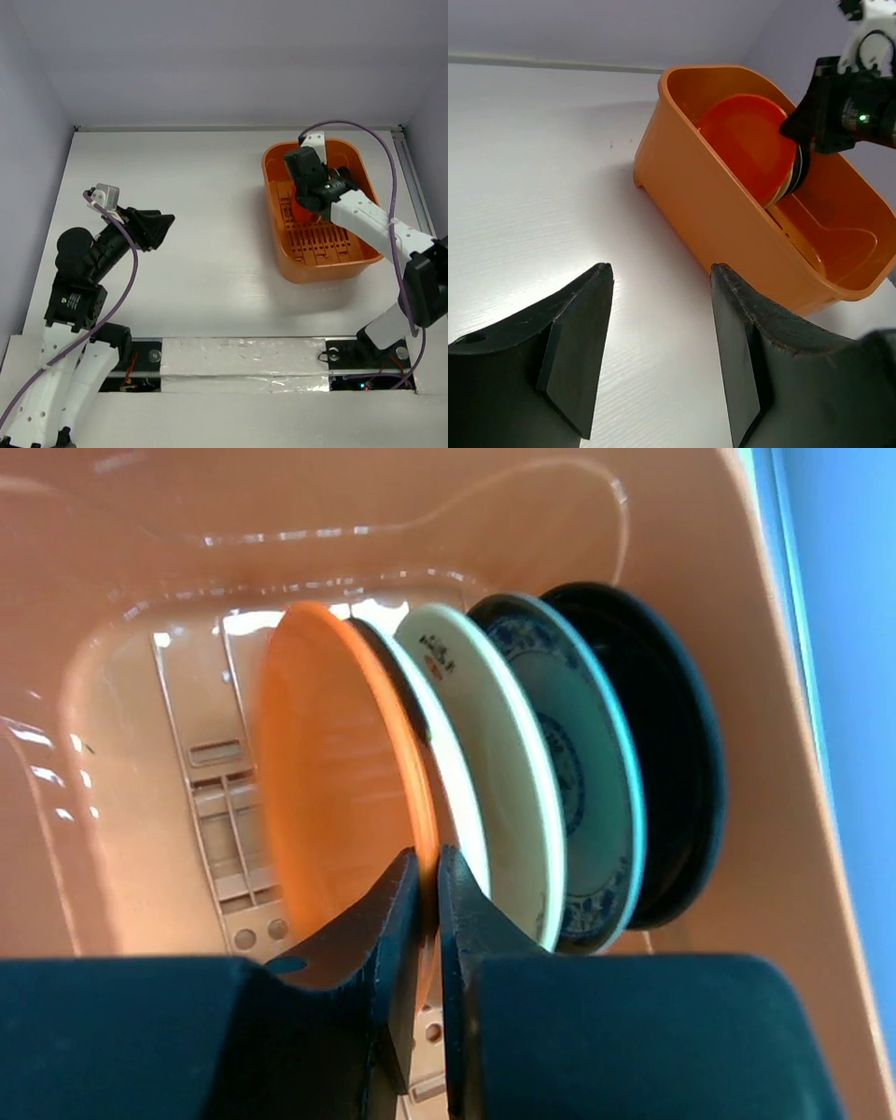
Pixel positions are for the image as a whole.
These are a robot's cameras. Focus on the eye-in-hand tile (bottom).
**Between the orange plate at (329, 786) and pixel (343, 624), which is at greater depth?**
The orange plate at (329, 786)

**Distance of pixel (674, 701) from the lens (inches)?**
Approximately 7.2 in

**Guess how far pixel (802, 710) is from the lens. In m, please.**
Approximately 0.184 m

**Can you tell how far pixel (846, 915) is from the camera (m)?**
Approximately 0.183 m

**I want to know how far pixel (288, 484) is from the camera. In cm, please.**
Approximately 20.6 cm

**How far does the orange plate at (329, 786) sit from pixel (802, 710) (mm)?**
Approximately 173 mm

